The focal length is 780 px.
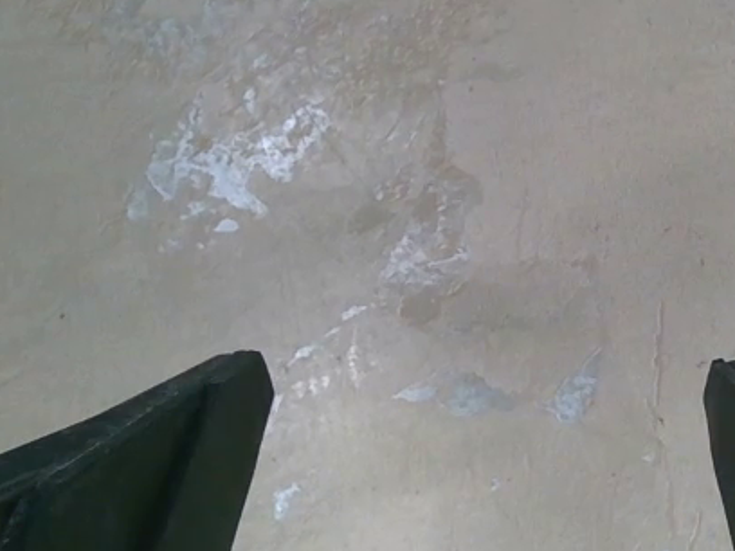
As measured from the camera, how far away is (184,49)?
30.0 centimetres

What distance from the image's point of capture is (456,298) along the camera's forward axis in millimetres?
278

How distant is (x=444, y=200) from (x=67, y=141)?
13.9 centimetres

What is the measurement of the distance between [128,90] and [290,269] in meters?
0.089

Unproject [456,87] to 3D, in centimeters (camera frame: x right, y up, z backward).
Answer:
(3.3, 6.9, -28.1)

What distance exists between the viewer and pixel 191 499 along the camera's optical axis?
0.123 metres

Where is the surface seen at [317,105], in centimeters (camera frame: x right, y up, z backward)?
(-1.7, 6.2, -29.0)

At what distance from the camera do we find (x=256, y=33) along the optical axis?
0.295 m

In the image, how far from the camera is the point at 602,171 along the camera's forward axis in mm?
270

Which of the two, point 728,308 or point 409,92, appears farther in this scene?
point 409,92

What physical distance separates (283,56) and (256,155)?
0.038 meters

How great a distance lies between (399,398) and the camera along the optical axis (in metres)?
0.281

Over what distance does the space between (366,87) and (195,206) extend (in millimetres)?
75

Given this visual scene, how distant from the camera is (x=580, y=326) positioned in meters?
0.270

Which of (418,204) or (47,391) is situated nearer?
(418,204)

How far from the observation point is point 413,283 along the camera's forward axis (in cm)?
28.1

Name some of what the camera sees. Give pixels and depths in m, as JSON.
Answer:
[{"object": "table", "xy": [561, 78], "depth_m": 0.274}]

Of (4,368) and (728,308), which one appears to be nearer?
(728,308)
